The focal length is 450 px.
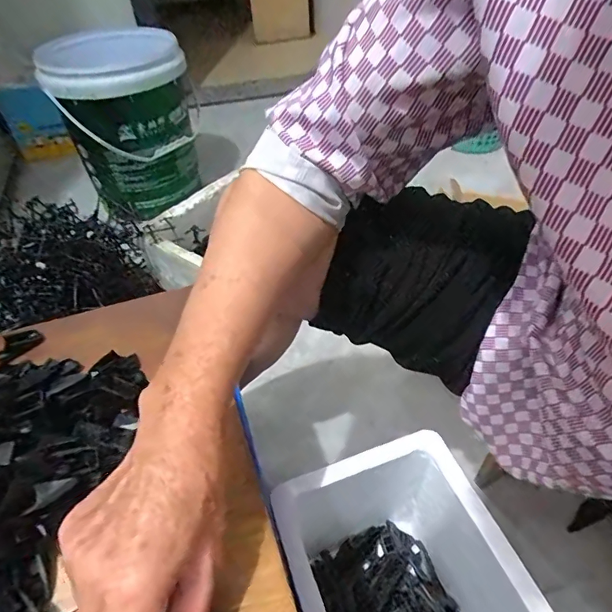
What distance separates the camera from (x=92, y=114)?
942mm

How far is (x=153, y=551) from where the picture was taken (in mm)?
219

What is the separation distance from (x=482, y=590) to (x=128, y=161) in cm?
102.8

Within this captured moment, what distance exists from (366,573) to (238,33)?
231.6 cm

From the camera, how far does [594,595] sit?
54.2 cm

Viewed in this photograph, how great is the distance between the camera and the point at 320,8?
1.846 m

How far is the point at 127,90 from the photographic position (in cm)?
92.4

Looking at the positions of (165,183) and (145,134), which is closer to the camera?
(145,134)

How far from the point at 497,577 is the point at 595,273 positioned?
1.135 ft

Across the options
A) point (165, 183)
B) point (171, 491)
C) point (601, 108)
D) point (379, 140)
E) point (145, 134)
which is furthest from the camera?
point (165, 183)

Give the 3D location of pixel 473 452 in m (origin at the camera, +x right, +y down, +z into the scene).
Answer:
(0.251, 0.219, 0.678)

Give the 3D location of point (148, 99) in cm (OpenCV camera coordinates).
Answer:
(-33.1, -43.3, 94.8)

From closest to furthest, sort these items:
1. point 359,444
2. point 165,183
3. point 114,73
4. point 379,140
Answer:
point 379,140
point 359,444
point 114,73
point 165,183

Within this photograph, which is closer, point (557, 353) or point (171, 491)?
point (171, 491)

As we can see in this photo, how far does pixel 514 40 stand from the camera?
0.192 meters

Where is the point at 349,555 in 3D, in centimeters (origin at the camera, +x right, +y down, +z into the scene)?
(5.3, 30.4, 55.2)

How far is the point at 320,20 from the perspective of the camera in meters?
1.916

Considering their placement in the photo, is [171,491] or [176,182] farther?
[176,182]

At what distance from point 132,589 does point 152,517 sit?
0.031 metres

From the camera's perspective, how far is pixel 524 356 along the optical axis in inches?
14.64

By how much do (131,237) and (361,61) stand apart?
2.297ft

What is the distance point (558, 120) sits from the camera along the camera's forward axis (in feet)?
0.645

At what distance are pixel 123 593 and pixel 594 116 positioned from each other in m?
0.296
